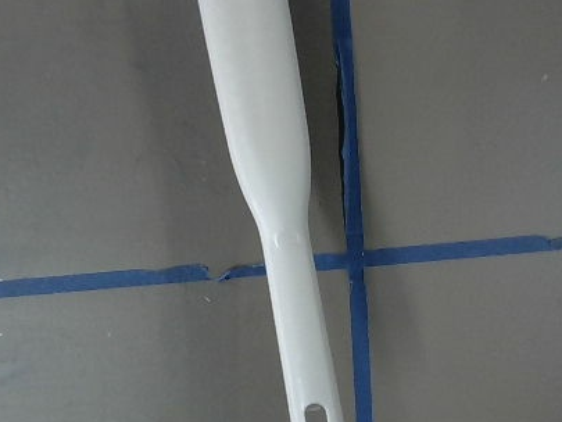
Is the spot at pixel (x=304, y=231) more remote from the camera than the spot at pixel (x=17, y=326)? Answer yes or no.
no

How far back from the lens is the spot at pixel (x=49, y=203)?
approx. 0.35 metres

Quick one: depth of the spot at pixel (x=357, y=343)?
approx. 0.37 metres

